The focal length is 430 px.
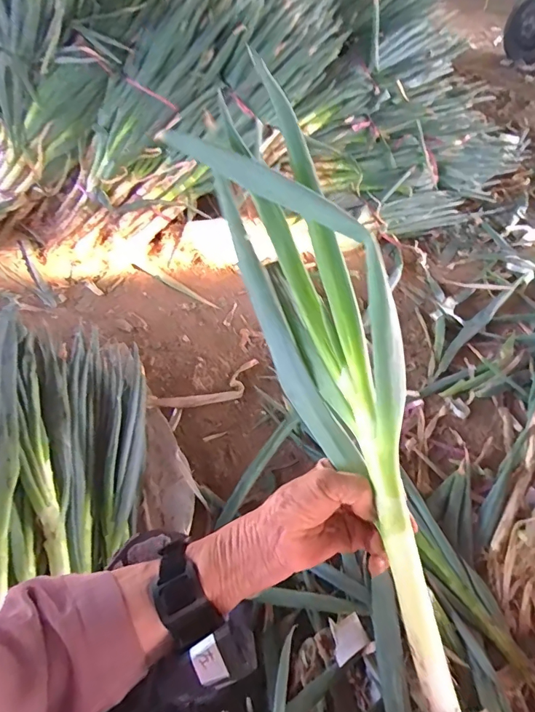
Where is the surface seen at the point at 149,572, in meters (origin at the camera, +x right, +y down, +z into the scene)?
(-0.092, 0.169, 0.337)

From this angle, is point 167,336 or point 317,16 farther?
point 317,16

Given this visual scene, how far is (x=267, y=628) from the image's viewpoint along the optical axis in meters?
0.71

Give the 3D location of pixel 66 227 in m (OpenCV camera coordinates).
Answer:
(-0.637, -0.408, 1.414)

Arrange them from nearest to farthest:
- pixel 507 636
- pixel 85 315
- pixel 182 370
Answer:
pixel 507 636 → pixel 182 370 → pixel 85 315

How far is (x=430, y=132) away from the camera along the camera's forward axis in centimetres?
153.0

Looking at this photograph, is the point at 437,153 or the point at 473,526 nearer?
the point at 473,526

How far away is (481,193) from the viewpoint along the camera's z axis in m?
1.69

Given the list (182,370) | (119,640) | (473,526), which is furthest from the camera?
(182,370)

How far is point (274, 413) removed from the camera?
1034mm

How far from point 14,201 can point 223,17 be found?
851 millimetres

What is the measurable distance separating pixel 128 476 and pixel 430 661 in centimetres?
67.5

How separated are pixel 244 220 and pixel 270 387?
0.63 m

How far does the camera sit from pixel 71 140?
4.596 ft

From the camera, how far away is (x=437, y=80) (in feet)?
5.12

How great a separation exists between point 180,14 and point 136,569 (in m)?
1.45

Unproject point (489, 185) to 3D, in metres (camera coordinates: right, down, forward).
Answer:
(0.889, -0.683, 1.732)

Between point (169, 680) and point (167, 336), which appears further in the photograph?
point (167, 336)

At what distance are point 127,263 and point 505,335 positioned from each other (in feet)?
3.89

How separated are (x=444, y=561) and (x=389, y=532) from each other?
1.764 feet

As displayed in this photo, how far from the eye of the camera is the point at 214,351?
46.67 inches

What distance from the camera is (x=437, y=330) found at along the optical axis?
1208mm

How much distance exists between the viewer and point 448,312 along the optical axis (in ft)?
3.99
